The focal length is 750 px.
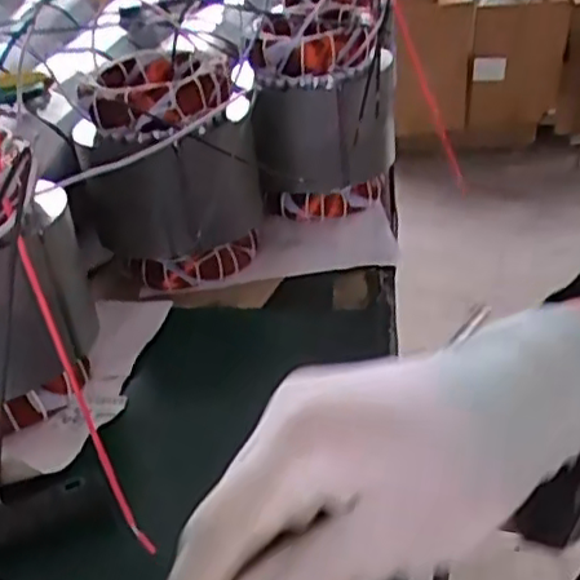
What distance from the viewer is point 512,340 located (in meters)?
0.267

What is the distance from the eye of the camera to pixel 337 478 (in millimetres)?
224

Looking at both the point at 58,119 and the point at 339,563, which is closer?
the point at 339,563

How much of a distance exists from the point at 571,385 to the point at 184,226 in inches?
18.28

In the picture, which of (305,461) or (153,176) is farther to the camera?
(153,176)

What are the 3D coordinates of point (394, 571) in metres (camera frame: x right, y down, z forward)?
(0.032, 0.085, 0.225)

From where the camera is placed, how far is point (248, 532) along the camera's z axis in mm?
214

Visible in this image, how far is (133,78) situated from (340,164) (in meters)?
0.222

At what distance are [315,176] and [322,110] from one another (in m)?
0.084

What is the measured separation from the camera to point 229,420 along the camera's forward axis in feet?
1.996

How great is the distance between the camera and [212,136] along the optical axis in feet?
2.115

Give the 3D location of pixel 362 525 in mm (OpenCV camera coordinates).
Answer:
(22, 71, 225)

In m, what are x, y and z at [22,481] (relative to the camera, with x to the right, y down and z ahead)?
(-0.165, 0.118, 0.454)

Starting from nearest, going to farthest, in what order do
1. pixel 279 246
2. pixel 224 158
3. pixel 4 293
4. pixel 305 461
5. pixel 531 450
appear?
1. pixel 305 461
2. pixel 531 450
3. pixel 4 293
4. pixel 224 158
5. pixel 279 246

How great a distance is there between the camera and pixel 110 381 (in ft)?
1.852

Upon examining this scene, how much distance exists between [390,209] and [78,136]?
0.358m

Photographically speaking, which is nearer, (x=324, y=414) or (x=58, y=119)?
(x=324, y=414)

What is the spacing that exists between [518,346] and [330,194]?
0.564 meters

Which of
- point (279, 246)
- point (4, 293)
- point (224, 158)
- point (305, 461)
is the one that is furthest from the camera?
point (279, 246)

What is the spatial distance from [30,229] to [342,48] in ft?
1.291

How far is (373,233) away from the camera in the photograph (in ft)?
2.626

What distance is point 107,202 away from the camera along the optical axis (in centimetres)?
66.5

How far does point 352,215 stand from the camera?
0.827 m
